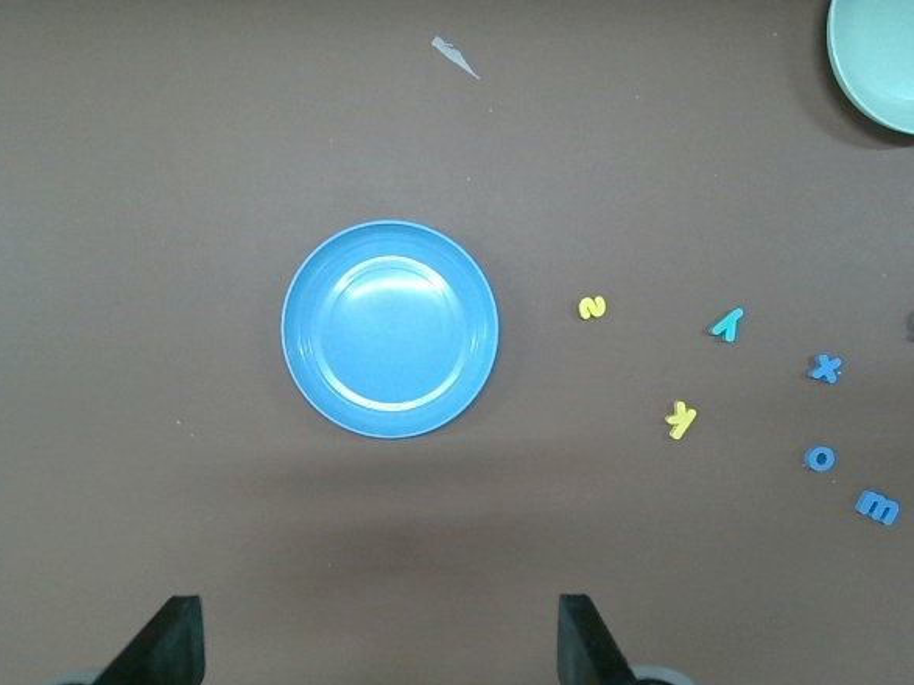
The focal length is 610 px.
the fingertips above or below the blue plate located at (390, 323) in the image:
below
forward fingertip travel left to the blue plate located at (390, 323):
41.0 cm
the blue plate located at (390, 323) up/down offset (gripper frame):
up by 8.0 cm
